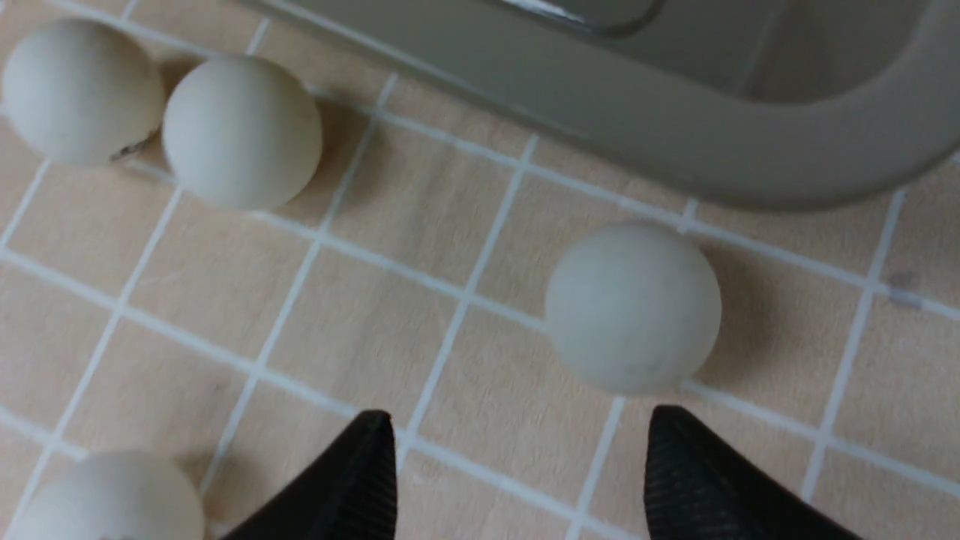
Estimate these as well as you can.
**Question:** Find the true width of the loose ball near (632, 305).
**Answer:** 3.9 centimeters

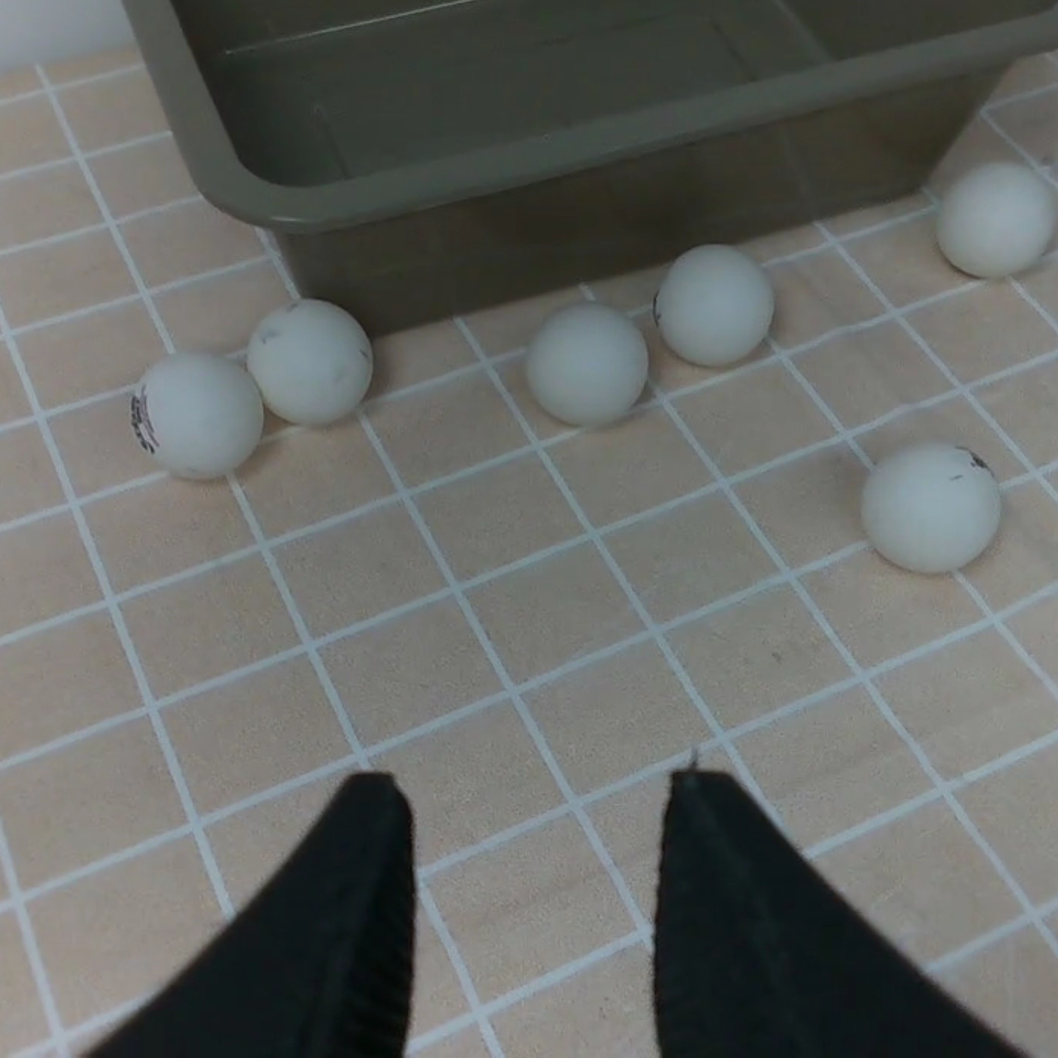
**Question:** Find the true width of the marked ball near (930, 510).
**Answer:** 3.9 centimeters

